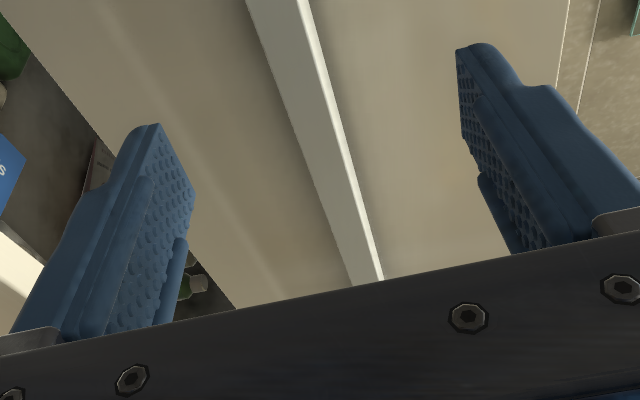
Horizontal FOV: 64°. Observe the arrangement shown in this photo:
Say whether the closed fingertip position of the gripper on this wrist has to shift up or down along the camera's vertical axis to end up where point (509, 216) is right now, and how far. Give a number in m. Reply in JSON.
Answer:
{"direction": "down", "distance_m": 0.025}

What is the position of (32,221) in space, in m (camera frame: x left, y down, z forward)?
(0.267, 0.020, 0.473)

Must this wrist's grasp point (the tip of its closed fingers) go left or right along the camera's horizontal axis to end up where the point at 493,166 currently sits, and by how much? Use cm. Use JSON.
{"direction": "right", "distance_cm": 4.3}

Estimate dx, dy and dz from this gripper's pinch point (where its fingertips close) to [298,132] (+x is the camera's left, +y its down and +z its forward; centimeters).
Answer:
(0.7, -0.6, 6.0)

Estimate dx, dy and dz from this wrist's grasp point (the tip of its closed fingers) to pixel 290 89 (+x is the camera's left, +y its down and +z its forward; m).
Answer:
(0.010, -0.021, 0.042)

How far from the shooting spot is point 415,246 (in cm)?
33.6

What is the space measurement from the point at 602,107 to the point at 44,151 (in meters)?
0.932

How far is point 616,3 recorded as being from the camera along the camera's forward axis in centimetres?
79.1

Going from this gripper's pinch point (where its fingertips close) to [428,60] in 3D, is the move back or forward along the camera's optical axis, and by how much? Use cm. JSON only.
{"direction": "forward", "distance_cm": 7.1}

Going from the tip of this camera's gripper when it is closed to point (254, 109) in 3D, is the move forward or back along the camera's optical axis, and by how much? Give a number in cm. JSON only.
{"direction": "forward", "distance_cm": 8.8}

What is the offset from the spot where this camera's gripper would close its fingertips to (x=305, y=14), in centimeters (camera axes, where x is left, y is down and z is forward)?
(0.3, -4.4, 2.8)

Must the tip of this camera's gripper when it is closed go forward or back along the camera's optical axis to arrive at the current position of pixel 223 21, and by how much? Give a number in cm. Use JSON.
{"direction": "forward", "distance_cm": 5.2}

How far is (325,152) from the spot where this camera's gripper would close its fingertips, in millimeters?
70

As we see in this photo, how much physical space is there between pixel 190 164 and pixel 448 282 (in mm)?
220

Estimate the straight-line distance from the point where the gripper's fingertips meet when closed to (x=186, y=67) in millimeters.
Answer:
95

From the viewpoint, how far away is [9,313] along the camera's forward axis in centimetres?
19.7

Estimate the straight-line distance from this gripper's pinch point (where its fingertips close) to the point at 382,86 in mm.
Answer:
92

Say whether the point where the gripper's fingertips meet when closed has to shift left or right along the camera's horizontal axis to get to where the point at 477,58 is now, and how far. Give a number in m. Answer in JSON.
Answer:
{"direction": "right", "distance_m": 0.042}

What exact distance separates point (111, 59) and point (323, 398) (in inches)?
7.82

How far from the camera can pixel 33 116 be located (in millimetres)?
501
